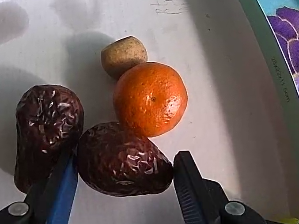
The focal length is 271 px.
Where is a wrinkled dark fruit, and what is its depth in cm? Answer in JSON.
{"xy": [124, 160], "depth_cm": 10.7}
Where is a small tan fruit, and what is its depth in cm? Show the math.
Pixel: (124, 56)
Edge pixels: (103, 69), (142, 43)
Apparent size = √((142 − 103)² + (69 − 43)²) = 47 px
Real size ≈ 2.5 cm
Depth = focal length × real size ÷ apparent size = 271 × 2.5 ÷ 47 = 14.4 cm
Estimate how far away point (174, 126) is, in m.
0.13
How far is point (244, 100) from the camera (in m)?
0.15
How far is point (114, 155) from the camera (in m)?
0.11
